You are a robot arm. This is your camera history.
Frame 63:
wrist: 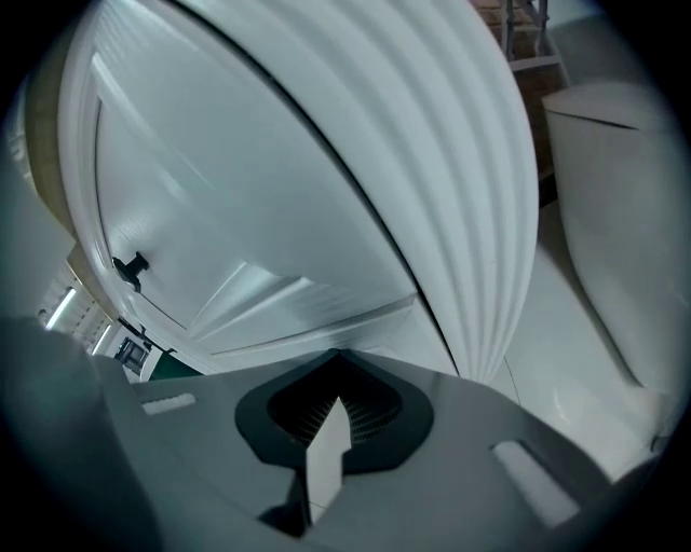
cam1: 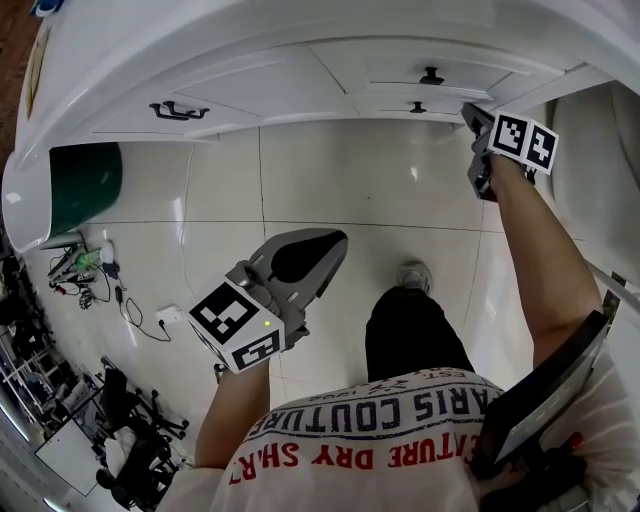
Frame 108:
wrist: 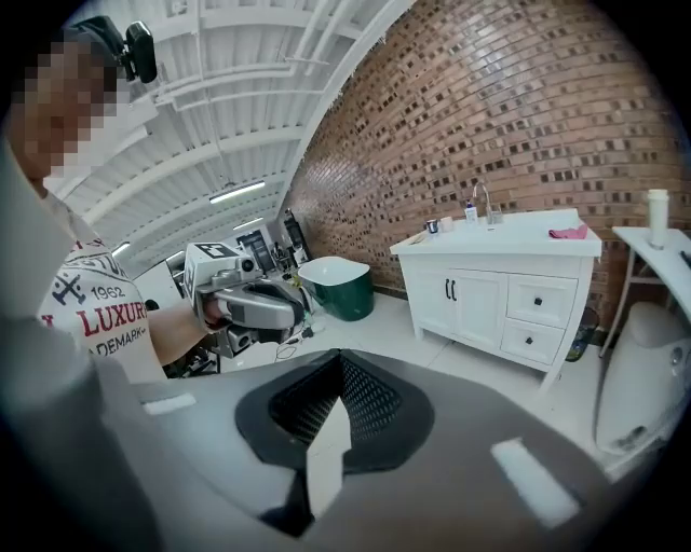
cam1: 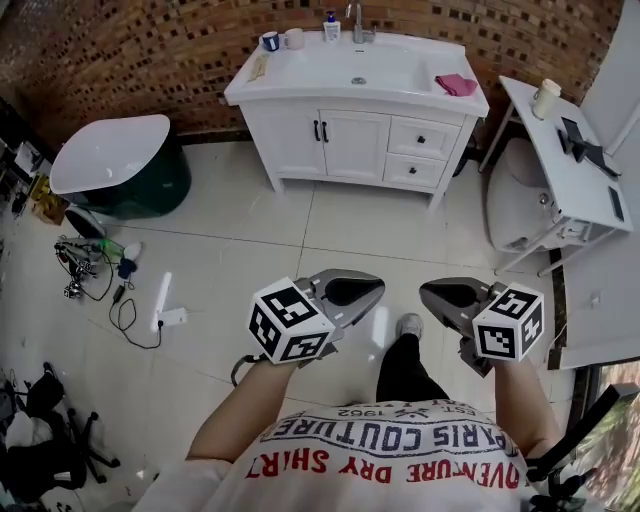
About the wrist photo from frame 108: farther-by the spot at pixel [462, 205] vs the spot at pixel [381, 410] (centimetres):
90.9
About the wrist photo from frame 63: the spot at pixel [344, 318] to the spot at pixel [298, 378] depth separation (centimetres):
2.5
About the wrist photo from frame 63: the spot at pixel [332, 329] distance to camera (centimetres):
9.8
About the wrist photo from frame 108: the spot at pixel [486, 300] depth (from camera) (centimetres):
66.4
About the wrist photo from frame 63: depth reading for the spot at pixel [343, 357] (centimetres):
8.9
